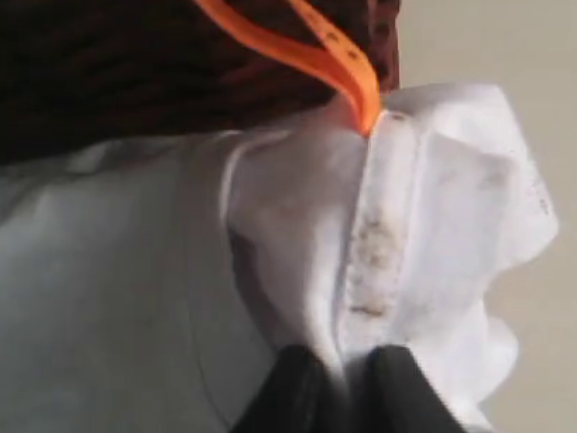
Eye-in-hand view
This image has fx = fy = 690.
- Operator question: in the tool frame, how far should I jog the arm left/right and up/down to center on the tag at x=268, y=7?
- 1.7 cm to the left, then 5.7 cm up.
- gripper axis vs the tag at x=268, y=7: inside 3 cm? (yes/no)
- No.
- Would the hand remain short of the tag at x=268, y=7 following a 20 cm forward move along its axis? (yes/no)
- No.
